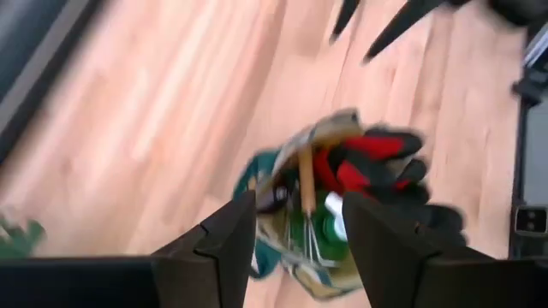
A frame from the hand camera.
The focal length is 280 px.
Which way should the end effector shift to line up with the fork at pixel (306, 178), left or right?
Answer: right
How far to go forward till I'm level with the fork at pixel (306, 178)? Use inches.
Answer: 6
